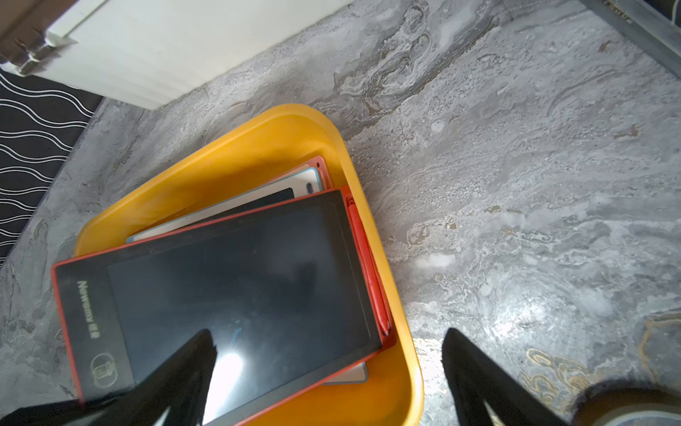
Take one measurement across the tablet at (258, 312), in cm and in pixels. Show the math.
Real size ≈ 22.0 cm
Edges: (71, 362), (366, 284)
Size in the image = sqrt((366 - 71)^2 + (362 - 284)^2) = 305 px
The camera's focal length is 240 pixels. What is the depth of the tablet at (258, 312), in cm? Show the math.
Depth = focal length * real size / size in the image = 240 * 22.0 / 305 = 17.3 cm
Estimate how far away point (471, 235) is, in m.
0.206
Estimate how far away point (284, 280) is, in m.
0.188
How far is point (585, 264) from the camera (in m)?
0.181
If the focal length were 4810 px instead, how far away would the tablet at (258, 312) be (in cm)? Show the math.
Depth = focal length * real size / size in the image = 4810 * 22.0 / 305 = 347.0 cm
